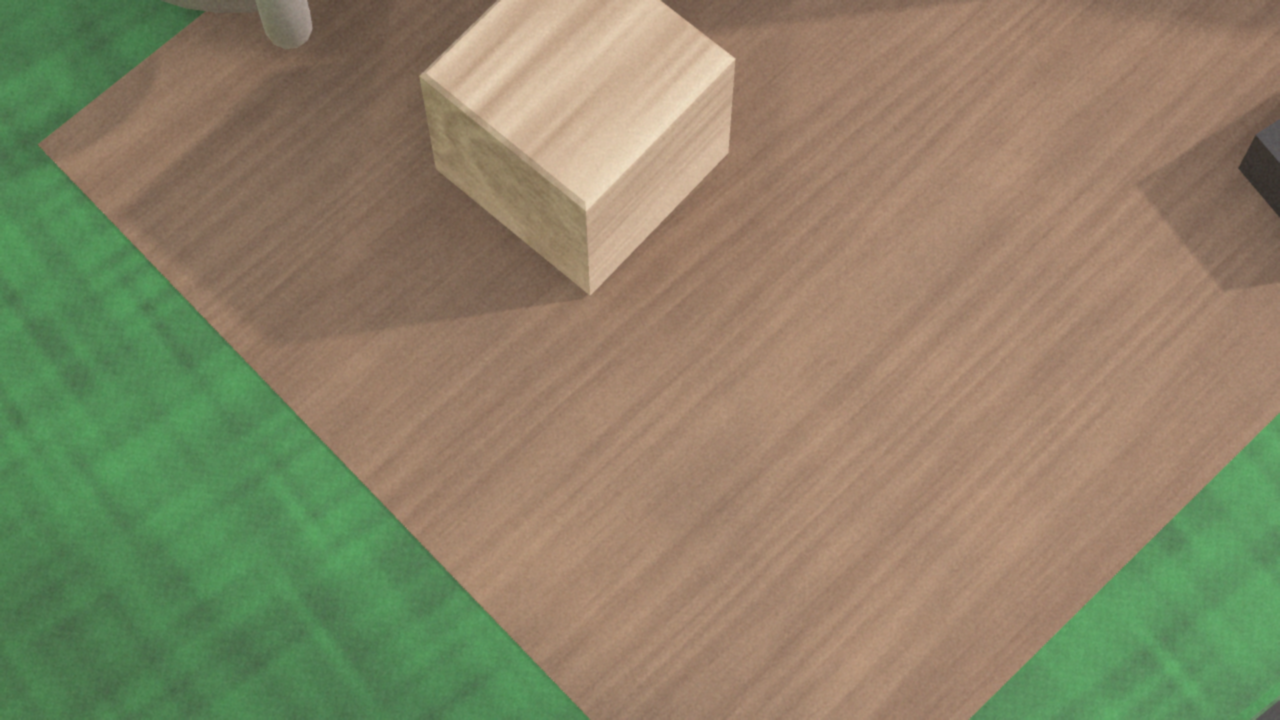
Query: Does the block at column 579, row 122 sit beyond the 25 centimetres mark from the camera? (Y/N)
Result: Y
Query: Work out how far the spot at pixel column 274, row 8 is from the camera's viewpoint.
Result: The camera is 48.3 centimetres from the spot at pixel column 274, row 8.
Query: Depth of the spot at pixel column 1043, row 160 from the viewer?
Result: The depth is 53.9 centimetres.
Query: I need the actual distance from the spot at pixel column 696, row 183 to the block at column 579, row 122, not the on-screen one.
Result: Roughly 5.0 centimetres in a straight line.
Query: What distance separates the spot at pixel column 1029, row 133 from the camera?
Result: About 54.2 centimetres.
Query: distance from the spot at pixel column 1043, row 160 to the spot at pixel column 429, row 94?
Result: 13.8 centimetres
